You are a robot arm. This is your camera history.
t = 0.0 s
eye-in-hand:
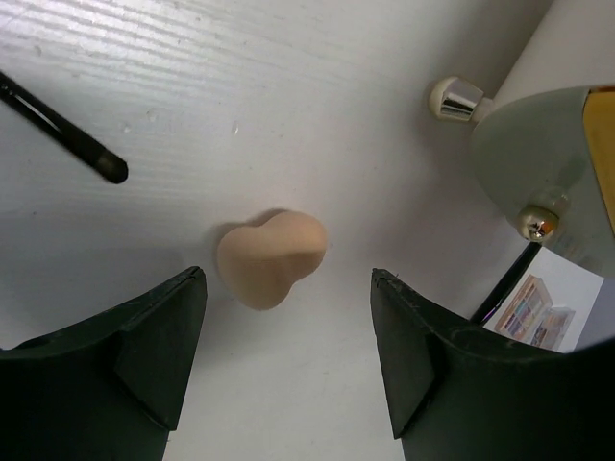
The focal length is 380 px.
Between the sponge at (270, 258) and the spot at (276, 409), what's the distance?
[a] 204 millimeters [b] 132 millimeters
[b]
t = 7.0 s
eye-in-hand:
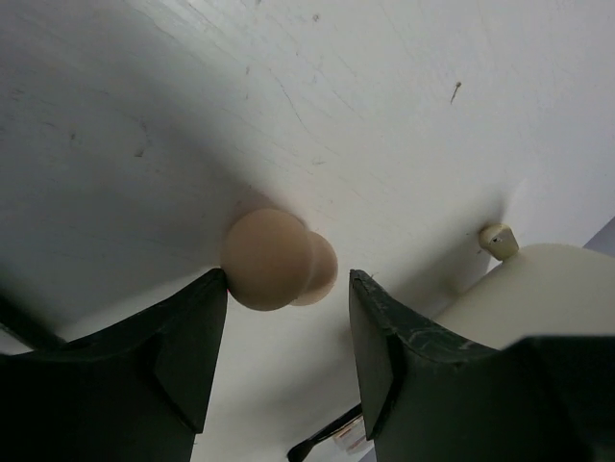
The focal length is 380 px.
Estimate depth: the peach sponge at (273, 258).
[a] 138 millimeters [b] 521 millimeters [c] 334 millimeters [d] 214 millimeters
[a]
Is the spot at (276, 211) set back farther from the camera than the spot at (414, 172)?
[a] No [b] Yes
[a]
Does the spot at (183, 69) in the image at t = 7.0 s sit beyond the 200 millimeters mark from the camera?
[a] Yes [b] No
[b]
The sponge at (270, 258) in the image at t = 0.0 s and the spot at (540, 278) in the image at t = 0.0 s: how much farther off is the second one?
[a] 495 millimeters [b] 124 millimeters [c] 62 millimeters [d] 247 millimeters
[d]
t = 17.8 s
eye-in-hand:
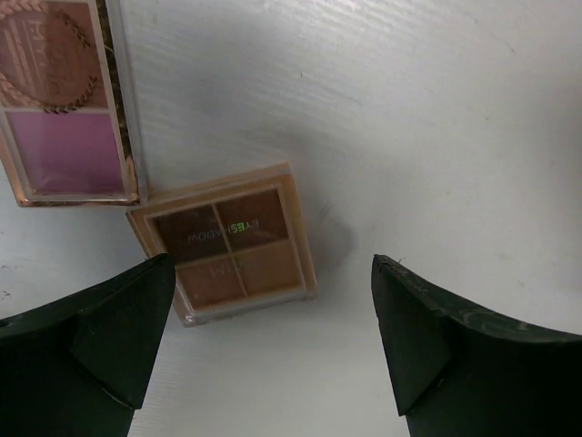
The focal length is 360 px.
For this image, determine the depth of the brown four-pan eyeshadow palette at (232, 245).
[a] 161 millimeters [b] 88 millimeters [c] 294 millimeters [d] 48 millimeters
[a]
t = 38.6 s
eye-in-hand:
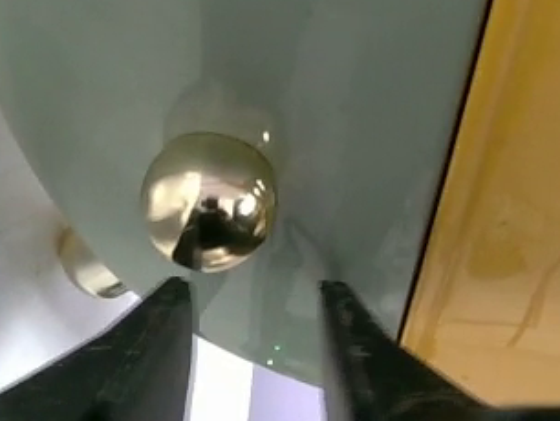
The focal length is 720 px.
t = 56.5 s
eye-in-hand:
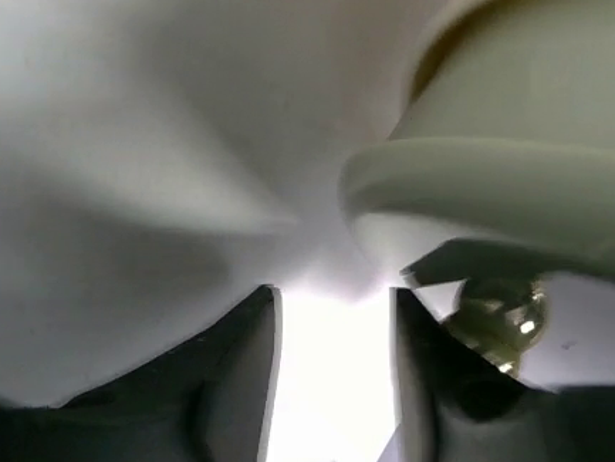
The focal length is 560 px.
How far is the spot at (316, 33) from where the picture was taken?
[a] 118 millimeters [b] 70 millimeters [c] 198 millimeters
[a]
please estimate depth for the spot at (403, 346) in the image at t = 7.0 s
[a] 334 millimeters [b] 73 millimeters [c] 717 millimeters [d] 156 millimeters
[b]
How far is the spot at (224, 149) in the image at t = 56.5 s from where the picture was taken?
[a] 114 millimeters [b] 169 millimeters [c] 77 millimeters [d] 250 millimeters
[a]
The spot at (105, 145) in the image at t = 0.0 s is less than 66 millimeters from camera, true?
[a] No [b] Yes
[a]
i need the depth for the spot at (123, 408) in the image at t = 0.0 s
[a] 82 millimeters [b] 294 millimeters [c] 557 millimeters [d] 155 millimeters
[a]
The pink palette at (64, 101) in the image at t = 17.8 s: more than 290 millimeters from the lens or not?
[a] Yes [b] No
[b]
